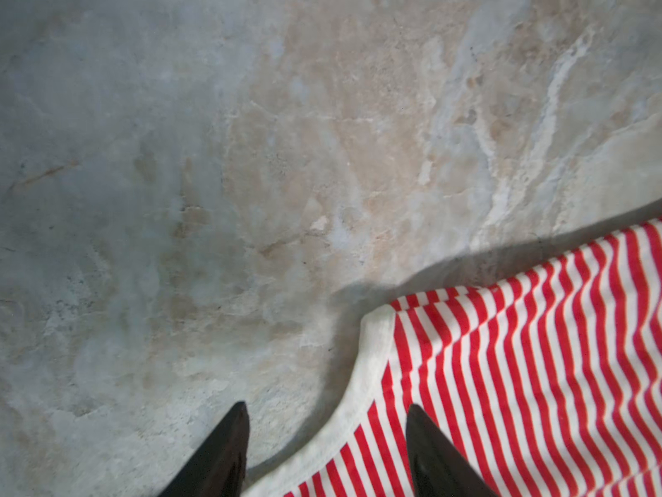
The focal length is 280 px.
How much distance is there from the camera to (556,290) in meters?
0.139

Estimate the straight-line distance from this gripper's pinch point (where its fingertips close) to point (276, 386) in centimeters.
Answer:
5.1

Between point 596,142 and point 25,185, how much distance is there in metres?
0.261

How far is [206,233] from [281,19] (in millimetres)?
92

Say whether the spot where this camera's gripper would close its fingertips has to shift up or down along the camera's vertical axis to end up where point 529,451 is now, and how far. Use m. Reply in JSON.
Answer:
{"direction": "down", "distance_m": 0.050}

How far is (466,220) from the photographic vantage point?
0.136 metres

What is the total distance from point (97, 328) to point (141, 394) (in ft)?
0.117

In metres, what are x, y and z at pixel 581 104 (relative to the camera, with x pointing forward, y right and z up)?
(0.135, 0.117, 0.063)

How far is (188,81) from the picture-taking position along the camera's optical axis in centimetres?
12.0

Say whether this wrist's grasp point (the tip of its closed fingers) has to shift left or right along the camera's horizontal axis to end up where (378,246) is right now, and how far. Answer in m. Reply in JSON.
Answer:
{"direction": "right", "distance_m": 0.025}

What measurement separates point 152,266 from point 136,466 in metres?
0.095

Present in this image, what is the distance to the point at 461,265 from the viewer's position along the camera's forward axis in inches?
5.42

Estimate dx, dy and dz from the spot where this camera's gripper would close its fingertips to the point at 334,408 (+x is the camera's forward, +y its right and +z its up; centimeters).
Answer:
(4.7, 0.4, -2.3)

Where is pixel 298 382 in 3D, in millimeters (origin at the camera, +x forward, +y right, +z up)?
(137, -16, -62)

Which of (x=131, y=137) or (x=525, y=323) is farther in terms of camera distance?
(x=525, y=323)

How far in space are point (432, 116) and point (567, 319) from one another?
0.118 m

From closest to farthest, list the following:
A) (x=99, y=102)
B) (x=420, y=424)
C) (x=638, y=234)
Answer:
(x=420, y=424) → (x=99, y=102) → (x=638, y=234)

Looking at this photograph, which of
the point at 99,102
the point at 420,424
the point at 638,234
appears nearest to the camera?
the point at 420,424

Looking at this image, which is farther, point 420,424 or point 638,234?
point 638,234

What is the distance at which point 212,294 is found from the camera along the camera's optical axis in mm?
129

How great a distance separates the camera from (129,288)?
126mm

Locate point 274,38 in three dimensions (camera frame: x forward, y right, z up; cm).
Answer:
(12.1, -2.4, 8.4)

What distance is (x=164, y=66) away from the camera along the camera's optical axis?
118mm

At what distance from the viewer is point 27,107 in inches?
4.55

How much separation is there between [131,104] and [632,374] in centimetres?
27.6

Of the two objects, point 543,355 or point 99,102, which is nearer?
point 99,102

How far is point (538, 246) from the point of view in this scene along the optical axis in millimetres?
140
